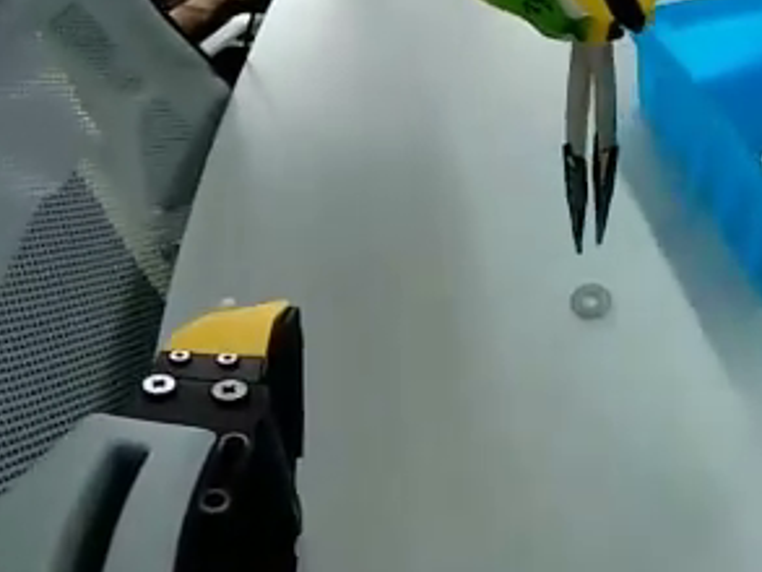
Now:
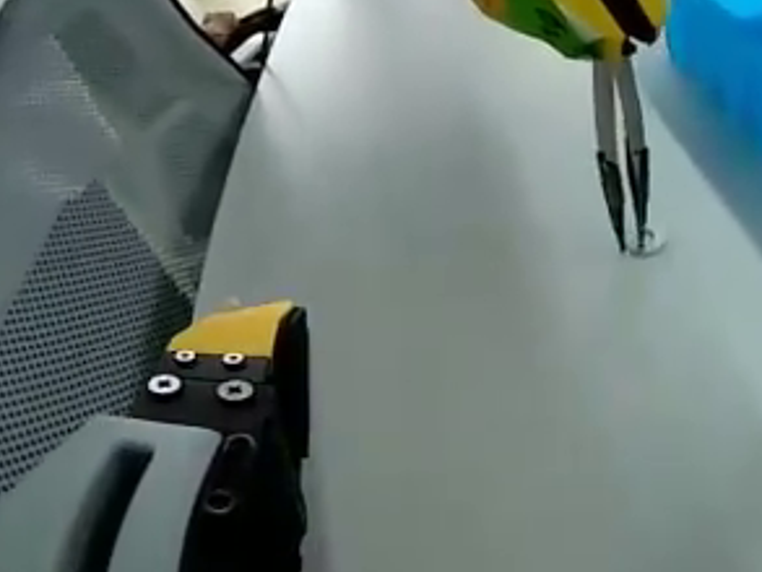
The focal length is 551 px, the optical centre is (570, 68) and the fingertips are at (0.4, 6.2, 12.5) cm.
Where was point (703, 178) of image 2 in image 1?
[656, 240]
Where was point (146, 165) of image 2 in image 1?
[125, 162]
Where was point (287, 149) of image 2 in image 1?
[260, 149]
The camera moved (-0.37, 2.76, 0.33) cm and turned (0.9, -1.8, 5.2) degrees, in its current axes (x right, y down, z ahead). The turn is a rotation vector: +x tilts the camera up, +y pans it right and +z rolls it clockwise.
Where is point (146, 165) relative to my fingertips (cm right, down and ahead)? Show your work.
Same point in image 1: (125, 162)
Lens distortion: too large to triangulate
Depth: about 23.7 cm
Right of the camera: about -23.6 cm
Down from the camera: about 5.4 cm
Offset = (right, down, depth) - fingertips = (-23.6, 5.4, 23.7) - (0.4, 6.2, 12.5) = (-24.0, -0.8, 11.2) cm
Is that point where the fingertips would close? no
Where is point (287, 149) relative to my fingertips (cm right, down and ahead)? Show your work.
Same point in image 1: (260, 149)
Lens distortion: too large to triangulate
Depth: about 27.7 cm
Right of the camera: about -15.8 cm
Down from the camera: about 4.5 cm
Offset = (right, down, depth) - fingertips = (-15.8, 4.5, 27.7) - (0.4, 6.2, 12.5) = (-16.2, -1.7, 15.2) cm
Is that point where the fingertips would close? no
